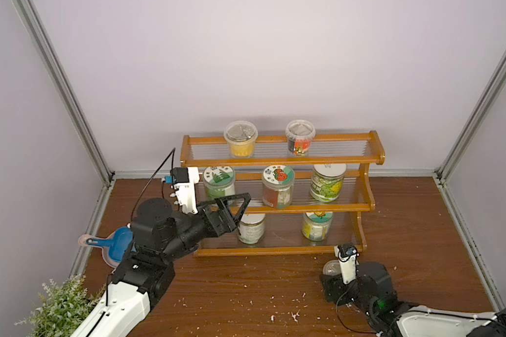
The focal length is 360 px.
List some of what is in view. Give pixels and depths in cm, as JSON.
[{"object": "yellow seed cup", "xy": [240, 135], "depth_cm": 83.7}, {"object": "strawberry lid seed jar", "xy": [278, 179], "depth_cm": 88.8}, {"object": "red seed cup", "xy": [300, 132], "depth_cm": 84.1}, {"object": "small green potted plant", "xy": [59, 300], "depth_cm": 75.7}, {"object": "teal-lid jar", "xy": [316, 226], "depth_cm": 99.4}]
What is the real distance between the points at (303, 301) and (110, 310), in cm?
55.4
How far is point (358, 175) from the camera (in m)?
1.017
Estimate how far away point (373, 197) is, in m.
0.940
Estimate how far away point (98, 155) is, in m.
1.185
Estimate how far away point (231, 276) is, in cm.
98.8
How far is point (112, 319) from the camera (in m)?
0.500
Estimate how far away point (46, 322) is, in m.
0.737
